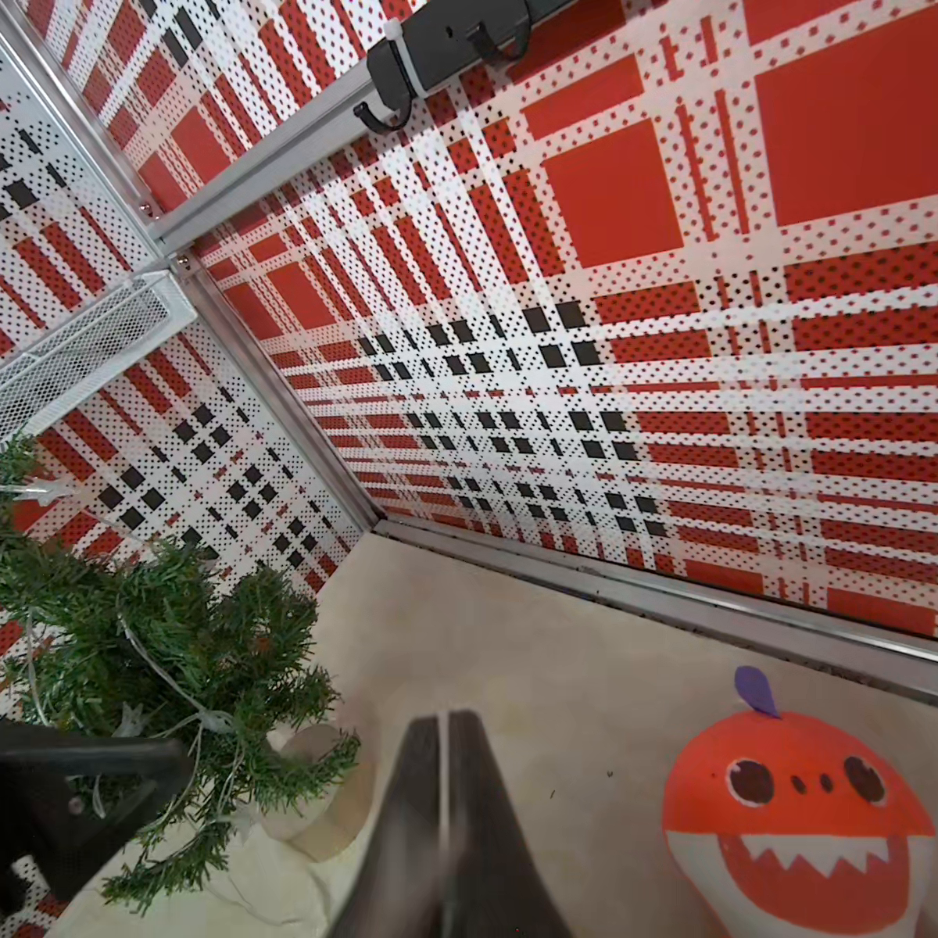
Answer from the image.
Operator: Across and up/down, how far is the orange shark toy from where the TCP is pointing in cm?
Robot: I'd say 18.1cm right and 18.7cm down.
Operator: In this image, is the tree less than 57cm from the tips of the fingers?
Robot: yes
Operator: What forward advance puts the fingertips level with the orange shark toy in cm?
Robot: It's 10.2cm.
